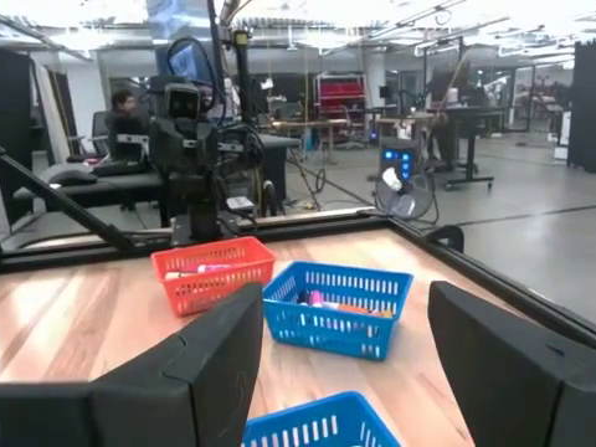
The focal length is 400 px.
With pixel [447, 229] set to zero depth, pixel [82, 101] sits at 3.35 m.
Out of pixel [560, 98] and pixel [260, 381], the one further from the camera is pixel [560, 98].
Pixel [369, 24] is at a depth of 4.27 m.
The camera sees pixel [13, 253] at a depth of 0.71 m.
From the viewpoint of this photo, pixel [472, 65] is 4.47 m away.
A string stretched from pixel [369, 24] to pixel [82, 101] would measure 3.05 m.
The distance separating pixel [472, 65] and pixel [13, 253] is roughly 4.86 m.
